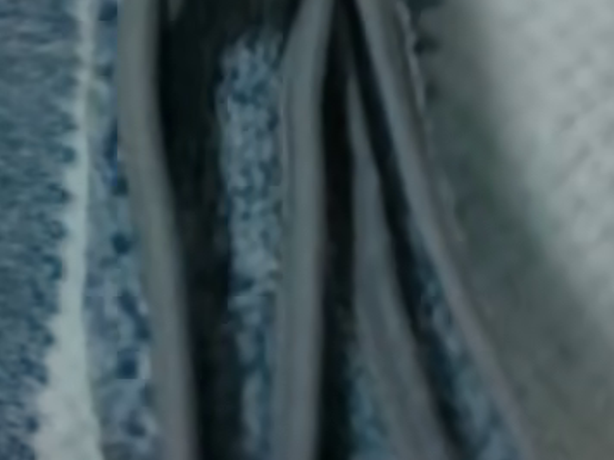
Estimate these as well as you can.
**Question:** Depth estimate for pixel (38, 428), please.
(A) 15.8 inches (B) 9.2 inches
**Answer:** (B) 9.2 inches

**Question:** Depth estimate for pixel (578, 11), please.
(A) 29.1 inches (B) 7.3 inches (C) 14.5 inches (D) 58.2 inches
**Answer:** (B) 7.3 inches

**Question:** Depth estimate for pixel (2, 445), please.
(A) 27.8 inches (B) 9.2 inches (C) 16.0 inches
**Answer:** (B) 9.2 inches

**Question:** Depth estimate for pixel (25, 354), please.
(A) 5.2 inches (B) 2.9 inches (C) 9.2 inches
**Answer:** (C) 9.2 inches

**Question:** Depth estimate for pixel (494, 0), please.
(A) 11.0 inches (B) 7.3 inches
**Answer:** (B) 7.3 inches

